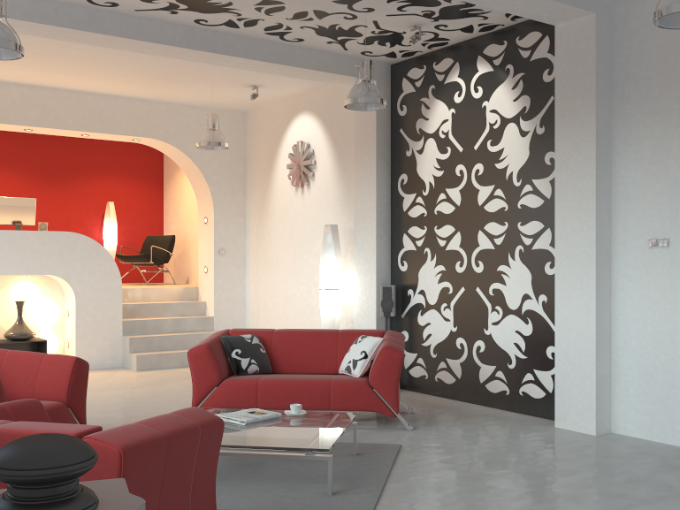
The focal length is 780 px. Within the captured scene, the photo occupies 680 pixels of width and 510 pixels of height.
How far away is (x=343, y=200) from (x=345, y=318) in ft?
4.57

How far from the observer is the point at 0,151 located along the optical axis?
12.2 metres

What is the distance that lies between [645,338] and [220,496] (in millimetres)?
3441

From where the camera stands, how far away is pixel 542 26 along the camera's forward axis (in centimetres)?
681

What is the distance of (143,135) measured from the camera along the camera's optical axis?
10.4m

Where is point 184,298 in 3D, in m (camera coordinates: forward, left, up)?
(11.20, 2.22, -0.62)

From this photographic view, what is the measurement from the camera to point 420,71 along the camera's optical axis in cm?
813

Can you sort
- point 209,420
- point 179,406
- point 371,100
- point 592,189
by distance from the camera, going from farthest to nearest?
point 179,406, point 371,100, point 592,189, point 209,420

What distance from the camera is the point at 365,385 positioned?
631 centimetres

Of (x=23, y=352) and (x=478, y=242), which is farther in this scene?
(x=478, y=242)

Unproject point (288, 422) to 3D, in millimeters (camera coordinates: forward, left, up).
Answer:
(5200, 340, -1110)

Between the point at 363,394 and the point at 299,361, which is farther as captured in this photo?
the point at 299,361

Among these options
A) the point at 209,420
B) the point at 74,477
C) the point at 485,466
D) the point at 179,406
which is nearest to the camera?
the point at 74,477

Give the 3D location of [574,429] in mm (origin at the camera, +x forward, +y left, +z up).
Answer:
(6260, -1879, -1397)

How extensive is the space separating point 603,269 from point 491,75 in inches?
87.5

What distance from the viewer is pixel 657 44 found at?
5.91m

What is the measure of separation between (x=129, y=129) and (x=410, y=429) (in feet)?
19.6

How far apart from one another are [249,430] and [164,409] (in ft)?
8.19

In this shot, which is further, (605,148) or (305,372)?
(305,372)

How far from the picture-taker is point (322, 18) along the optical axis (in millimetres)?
6911

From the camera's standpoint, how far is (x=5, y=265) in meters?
9.36

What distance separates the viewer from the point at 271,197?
1063cm

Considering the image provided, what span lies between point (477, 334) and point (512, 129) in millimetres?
1936
